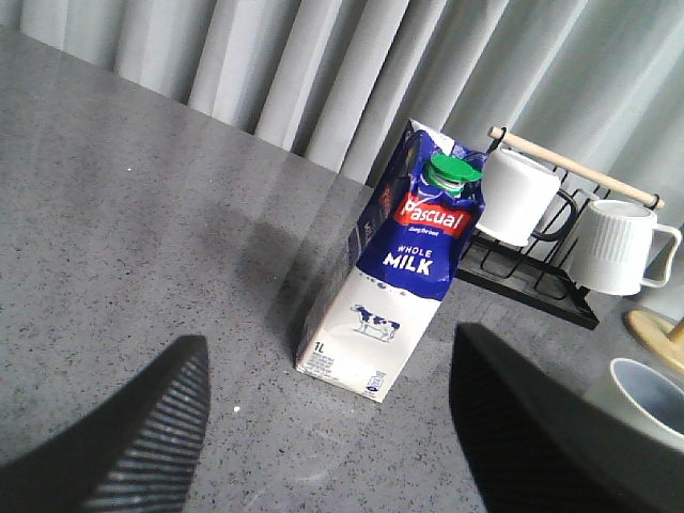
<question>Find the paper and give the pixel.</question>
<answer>I don't see any paper in this image.</answer>
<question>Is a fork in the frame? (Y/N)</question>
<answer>N</answer>
